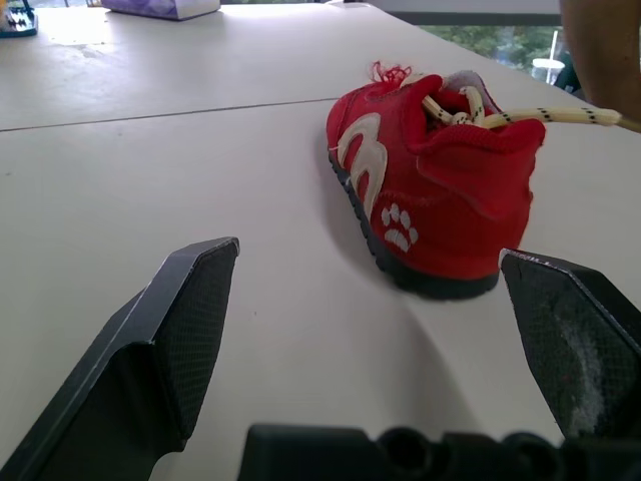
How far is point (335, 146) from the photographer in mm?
214

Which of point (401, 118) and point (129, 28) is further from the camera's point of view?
point (129, 28)

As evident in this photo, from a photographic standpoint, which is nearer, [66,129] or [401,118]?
[401,118]

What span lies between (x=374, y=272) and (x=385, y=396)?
0.06 meters

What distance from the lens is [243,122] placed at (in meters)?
0.28

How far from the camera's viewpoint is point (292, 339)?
13.3 centimetres

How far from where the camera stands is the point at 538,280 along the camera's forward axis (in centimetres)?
8.4

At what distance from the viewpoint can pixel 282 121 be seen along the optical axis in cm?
28.4

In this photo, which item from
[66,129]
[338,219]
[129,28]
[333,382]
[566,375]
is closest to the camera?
[566,375]

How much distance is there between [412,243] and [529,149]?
49mm

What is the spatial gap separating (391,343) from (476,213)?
2.04 inches

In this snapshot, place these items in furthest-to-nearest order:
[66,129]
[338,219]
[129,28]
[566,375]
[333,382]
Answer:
[129,28]
[66,129]
[338,219]
[333,382]
[566,375]

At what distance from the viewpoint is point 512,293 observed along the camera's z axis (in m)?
0.10

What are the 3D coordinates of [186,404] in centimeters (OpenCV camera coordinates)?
(-2.3, 2.9, 6.8)

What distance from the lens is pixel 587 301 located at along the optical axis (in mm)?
68

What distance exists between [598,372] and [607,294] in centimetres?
1.4

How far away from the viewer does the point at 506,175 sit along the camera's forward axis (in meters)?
0.12

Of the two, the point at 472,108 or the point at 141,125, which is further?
the point at 141,125

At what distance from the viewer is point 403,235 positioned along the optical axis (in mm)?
148

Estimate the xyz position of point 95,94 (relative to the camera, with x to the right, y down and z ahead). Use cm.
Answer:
(-18.1, -11.6, 32.0)

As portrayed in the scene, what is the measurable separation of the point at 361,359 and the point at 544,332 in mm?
62

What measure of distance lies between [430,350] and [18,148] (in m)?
0.27

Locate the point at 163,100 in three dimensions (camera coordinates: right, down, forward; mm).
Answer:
(-122, -108, 313)
